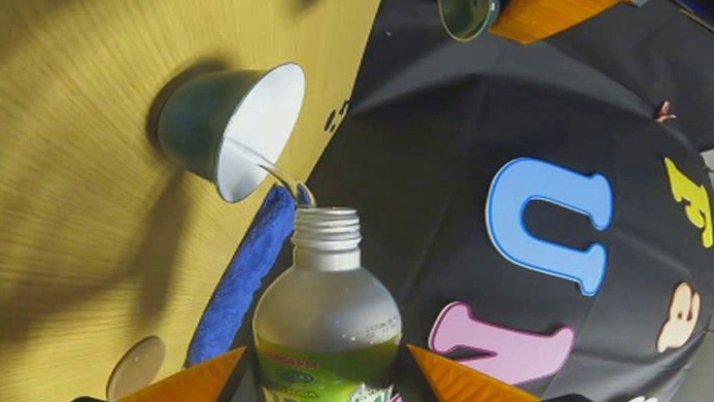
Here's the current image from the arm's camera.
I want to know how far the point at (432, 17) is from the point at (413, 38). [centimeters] 6.5 cm.
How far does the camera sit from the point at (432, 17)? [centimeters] 51.1 cm.
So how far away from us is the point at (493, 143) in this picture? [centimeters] 54.4 cm.
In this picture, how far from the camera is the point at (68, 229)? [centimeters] 8.1 cm.
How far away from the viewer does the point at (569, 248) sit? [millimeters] 490 mm.
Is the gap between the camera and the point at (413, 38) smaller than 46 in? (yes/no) Yes.
